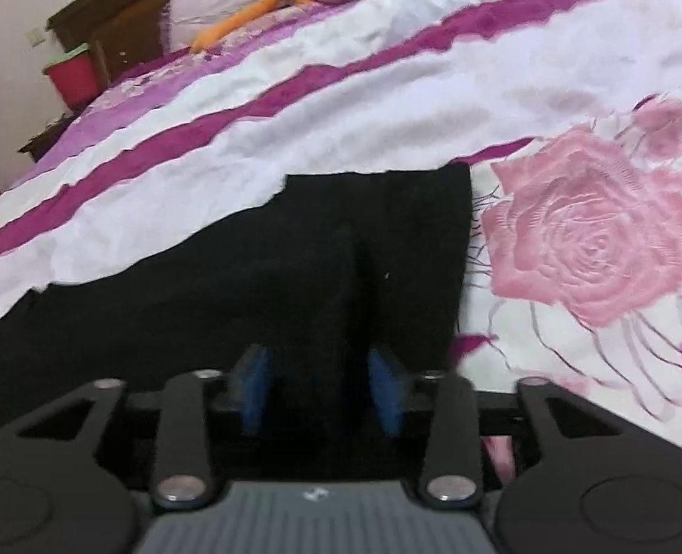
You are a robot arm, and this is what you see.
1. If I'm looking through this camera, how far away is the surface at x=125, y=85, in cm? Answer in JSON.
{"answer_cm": 146.2}
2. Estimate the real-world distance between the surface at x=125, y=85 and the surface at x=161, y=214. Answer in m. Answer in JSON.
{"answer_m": 1.438}
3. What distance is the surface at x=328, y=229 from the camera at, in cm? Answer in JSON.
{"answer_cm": 24.4}
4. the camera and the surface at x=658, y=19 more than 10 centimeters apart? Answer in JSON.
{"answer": true}
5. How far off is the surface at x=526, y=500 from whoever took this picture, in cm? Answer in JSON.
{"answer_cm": 5.4}
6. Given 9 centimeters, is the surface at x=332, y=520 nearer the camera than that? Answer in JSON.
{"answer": true}
